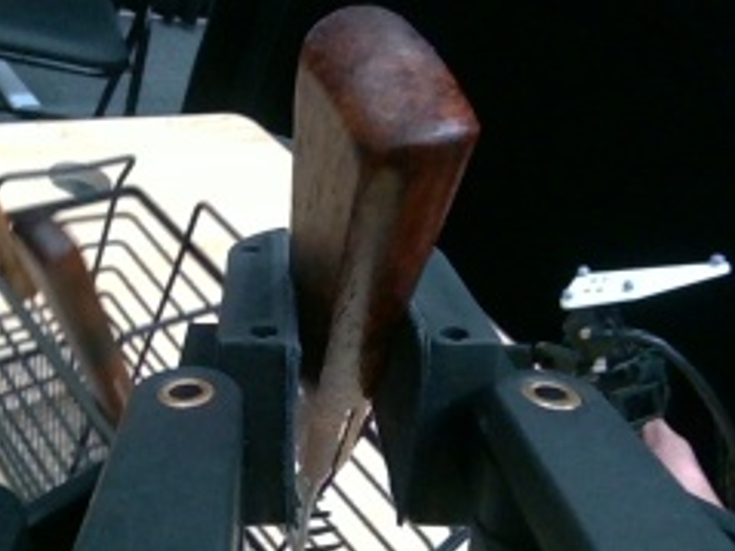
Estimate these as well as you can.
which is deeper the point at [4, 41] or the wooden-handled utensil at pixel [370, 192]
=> the point at [4, 41]
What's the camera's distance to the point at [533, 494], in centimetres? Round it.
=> 6 centimeters
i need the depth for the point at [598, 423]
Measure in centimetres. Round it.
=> 7 centimeters
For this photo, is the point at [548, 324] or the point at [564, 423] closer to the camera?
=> the point at [564, 423]
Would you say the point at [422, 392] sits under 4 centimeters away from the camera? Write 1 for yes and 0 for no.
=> 0
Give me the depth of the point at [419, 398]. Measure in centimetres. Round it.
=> 8 centimeters
